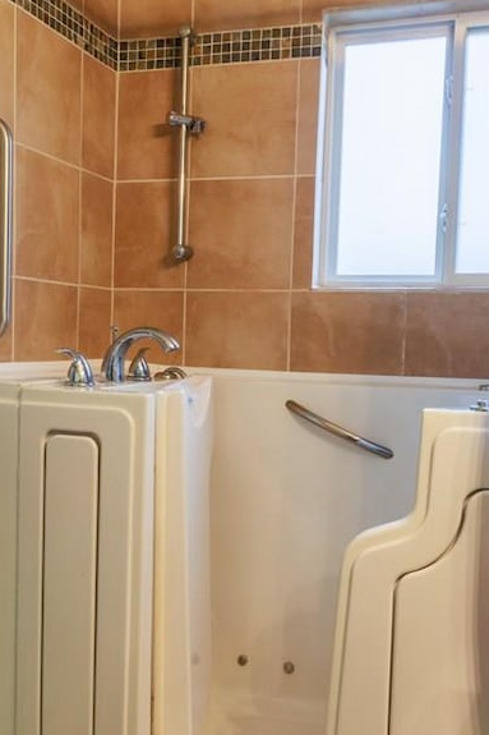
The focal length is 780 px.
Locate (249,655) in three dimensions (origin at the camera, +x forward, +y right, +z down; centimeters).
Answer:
(223, 1, 83)

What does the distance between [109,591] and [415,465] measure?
0.93 meters

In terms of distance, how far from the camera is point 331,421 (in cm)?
216

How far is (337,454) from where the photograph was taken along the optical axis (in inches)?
85.2

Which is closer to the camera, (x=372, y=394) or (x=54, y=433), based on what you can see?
(x=54, y=433)

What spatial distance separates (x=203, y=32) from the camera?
2.29m

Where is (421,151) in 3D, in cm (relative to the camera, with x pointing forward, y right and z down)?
(225, 50, -61)

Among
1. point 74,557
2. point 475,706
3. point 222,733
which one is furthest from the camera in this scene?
point 222,733

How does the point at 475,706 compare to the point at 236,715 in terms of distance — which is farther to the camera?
the point at 236,715

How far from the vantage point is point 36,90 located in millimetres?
1987

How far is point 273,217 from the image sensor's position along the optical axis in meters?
2.24

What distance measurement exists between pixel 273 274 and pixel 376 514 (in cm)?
73

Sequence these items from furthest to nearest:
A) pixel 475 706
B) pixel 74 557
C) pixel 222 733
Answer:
pixel 222 733, pixel 74 557, pixel 475 706

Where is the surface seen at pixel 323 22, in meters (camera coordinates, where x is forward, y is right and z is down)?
(2.19, 0.22, -0.94)

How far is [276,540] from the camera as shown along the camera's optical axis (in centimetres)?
221

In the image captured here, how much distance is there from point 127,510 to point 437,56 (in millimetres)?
1542

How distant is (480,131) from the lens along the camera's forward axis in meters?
2.19

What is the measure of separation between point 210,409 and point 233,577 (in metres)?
0.52

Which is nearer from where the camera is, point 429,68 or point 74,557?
point 74,557

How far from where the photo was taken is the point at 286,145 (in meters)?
2.22

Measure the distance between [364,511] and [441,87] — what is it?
1.20 m

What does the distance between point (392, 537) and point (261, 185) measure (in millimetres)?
1193

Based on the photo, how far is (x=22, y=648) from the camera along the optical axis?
1646mm
